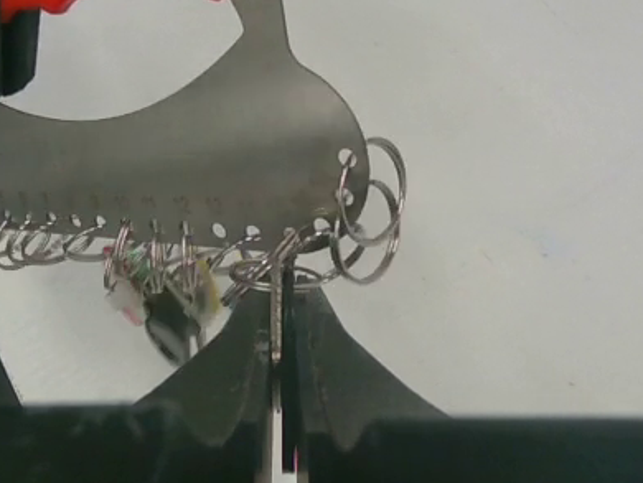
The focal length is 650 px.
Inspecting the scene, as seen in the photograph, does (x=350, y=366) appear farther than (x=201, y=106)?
No

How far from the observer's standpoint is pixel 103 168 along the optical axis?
0.526 feet

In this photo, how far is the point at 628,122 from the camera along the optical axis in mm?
447

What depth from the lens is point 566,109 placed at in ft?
1.465

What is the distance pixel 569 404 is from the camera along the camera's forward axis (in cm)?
36.0

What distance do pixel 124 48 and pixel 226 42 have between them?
0.070m

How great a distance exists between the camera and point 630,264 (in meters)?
0.401

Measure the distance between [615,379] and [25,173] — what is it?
329 millimetres

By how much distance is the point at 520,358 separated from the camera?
368 millimetres

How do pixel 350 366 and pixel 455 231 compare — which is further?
pixel 455 231

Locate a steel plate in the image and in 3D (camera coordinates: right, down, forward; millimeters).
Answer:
(173, 167), at (-35, -18, 151)

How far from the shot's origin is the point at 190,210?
0.502 ft

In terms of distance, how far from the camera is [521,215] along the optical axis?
1.335 feet

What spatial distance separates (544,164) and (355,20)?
0.548ft

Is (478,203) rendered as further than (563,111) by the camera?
No

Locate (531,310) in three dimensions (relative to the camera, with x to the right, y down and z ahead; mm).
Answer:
(122, 40, 381)

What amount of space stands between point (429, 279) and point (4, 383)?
0.791 feet

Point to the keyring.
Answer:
[286,261]

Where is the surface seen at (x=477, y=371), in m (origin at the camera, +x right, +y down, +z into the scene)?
(0.085, 0.071, 0.362)
